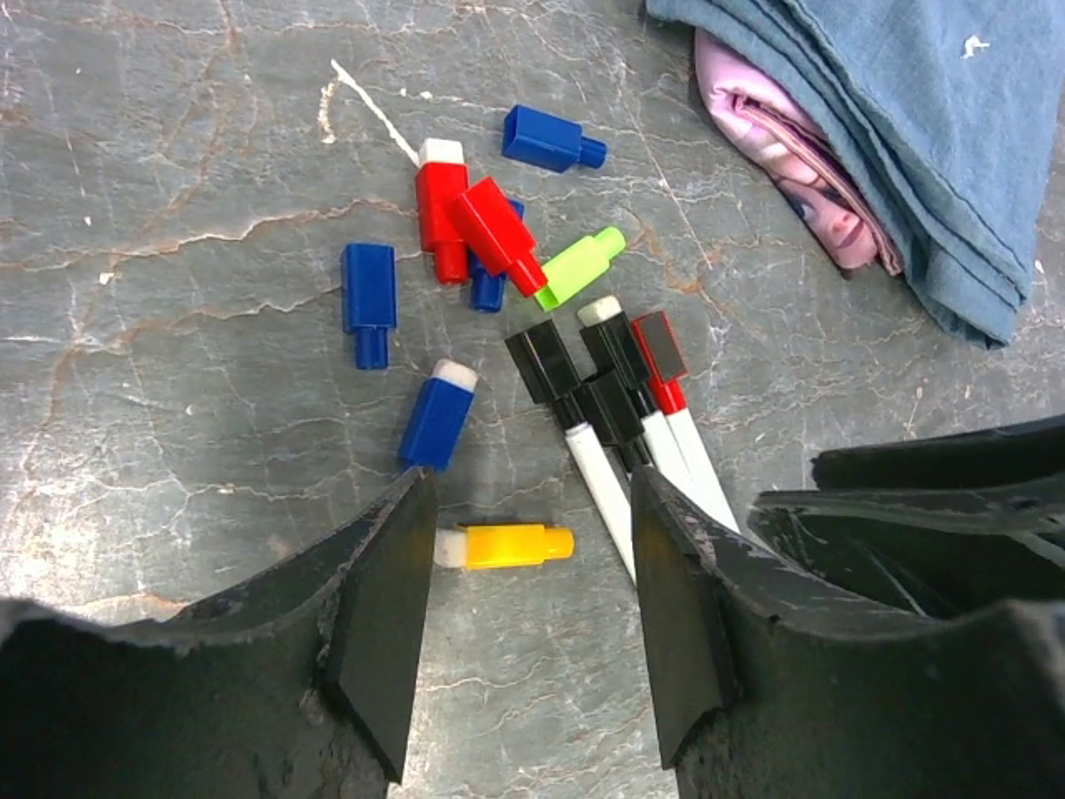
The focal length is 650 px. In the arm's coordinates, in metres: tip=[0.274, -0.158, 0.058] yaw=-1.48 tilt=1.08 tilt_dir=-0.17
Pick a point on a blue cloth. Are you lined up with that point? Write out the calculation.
Blue cloth: at (941, 133)
Where the gripper would land if it went straight down: (462, 485)
Error right in the picture ≈ 0.175 m
Error up in the picture ≈ 0.133 m
Picture right, in the arm's axes = (cos(yaw), sin(yaw)) = (cos(-1.48), sin(-1.48)) = (0.091, -0.996)
Picture up, in the arm's axes = (-sin(yaw), cos(yaw)) = (0.996, 0.091)
Move = error right · picture right + error up · picture up = 0.175 · (0.091, -0.996) + 0.133 · (0.996, 0.091) = (0.148, -0.162) m
New position = tip + move = (0.274, -0.158) + (0.148, -0.162) = (0.422, -0.320) m
Distance to move = √(0.148² + (-0.162)²) = 0.219 m
Lined up (within 0.02 m)? 0.219 ≥ 0.02, so no
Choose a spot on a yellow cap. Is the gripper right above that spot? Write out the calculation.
Yellow cap: at (493, 545)
Where the gripper would land if it went straight down: (462, 485)
Error right in the picture ≈ 0.006 m
Error up in the picture ≈ -0.017 m
Picture right, in the arm's axes = (cos(yaw), sin(yaw)) = (cos(-1.48), sin(-1.48)) = (0.091, -0.996)
Picture up, in the arm's axes = (-sin(yaw), cos(yaw)) = (0.996, 0.091)
Move = error right · picture right + error up · picture up = 0.006 · (0.091, -0.996) + (-0.017) · (0.996, 0.091) = (-0.016, -0.008) m
New position = tip + move = (0.274, -0.158) + (-0.016, -0.008) = (0.258, -0.166) m
Distance to move = √((-0.016)² + (-0.008)²) = 0.018 m
Lined up (within 0.02 m)? 0.018 < 0.02, so yes
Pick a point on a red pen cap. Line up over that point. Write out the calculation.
Red pen cap: at (653, 332)
Where the gripper would land if it went straight down: (462, 485)
Error right in the picture ≈ 0.060 m
Error up in the picture ≈ 0.049 m
Picture right, in the arm's axes = (cos(yaw), sin(yaw)) = (cos(-1.48), sin(-1.48)) = (0.091, -0.996)
Picture up, in the arm's axes = (-sin(yaw), cos(yaw)) = (0.996, 0.091)
Move = error right · picture right + error up · picture up = 0.060 · (0.091, -0.996) + 0.049 · (0.996, 0.091) = (0.054, -0.055) m
New position = tip + move = (0.274, -0.158) + (0.054, -0.055) = (0.328, -0.213) m
Distance to move = √(0.054² + (-0.055)²) = 0.077 m
Lined up before the move (within 0.02 m)? 0.077 ≥ 0.02, so no
